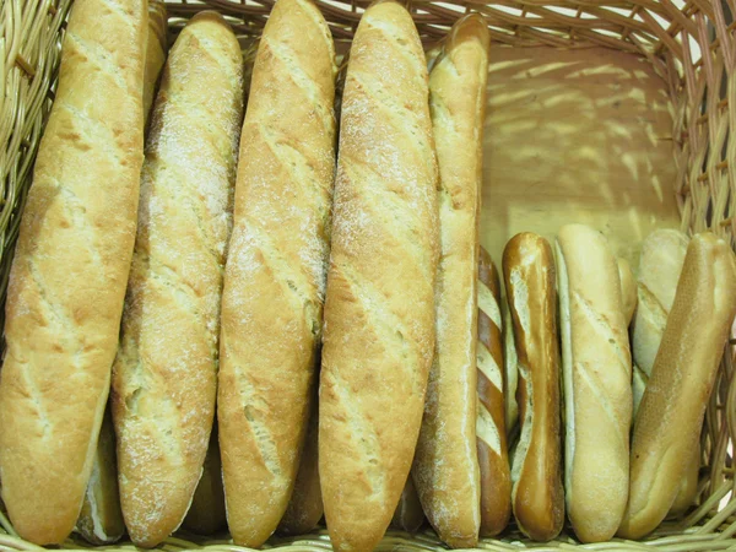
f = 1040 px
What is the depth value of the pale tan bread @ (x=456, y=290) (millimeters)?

1035 millimeters.

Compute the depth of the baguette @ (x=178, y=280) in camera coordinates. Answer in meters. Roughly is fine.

1.00 meters.

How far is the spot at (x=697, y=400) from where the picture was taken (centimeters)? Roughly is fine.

103 centimeters.

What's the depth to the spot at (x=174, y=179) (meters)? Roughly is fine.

1.03 meters.

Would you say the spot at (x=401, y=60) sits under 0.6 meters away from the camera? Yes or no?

No.

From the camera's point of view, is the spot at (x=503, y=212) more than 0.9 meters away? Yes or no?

Yes.

